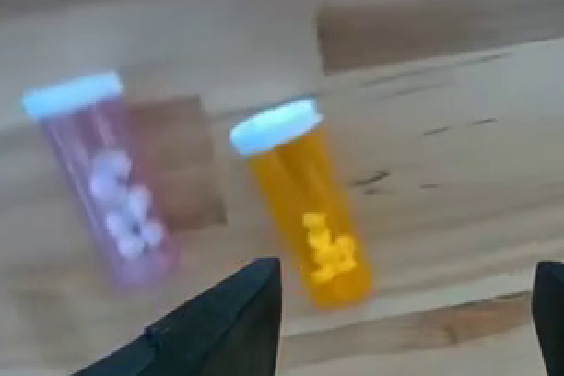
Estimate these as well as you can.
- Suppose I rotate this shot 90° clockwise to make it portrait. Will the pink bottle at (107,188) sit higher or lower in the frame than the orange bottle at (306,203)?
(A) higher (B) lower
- (A) higher
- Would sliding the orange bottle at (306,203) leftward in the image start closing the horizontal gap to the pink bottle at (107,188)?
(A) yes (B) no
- (A) yes
